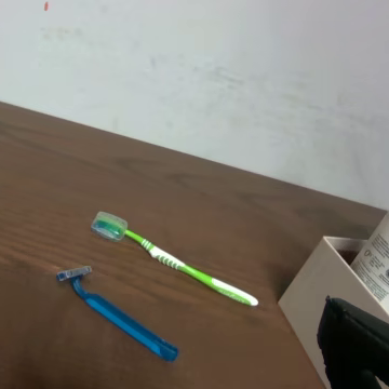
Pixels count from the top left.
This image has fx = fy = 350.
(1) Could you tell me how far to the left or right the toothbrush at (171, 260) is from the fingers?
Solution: 2.7cm right.
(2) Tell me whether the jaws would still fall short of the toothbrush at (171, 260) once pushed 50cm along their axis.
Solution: No.
